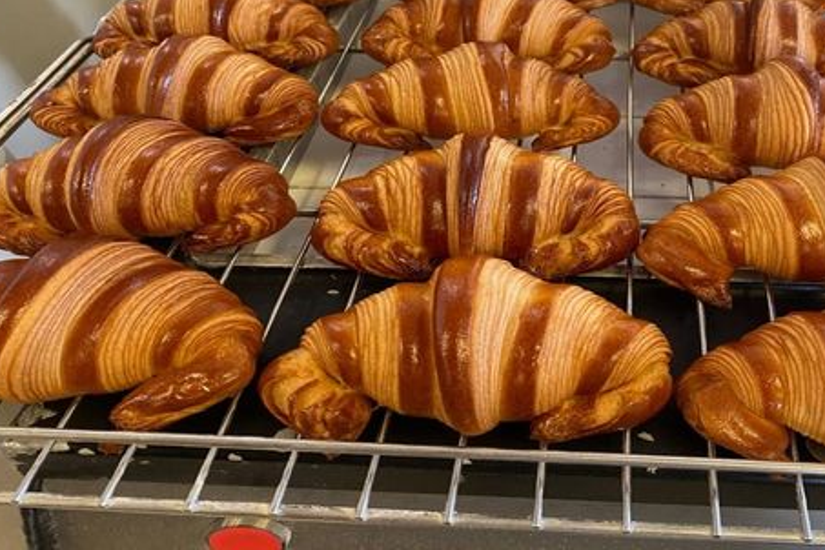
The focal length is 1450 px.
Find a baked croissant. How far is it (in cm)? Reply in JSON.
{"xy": [474, 359], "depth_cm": 50.7}
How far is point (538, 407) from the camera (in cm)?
51.5
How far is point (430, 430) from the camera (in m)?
0.531
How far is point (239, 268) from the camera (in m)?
0.606
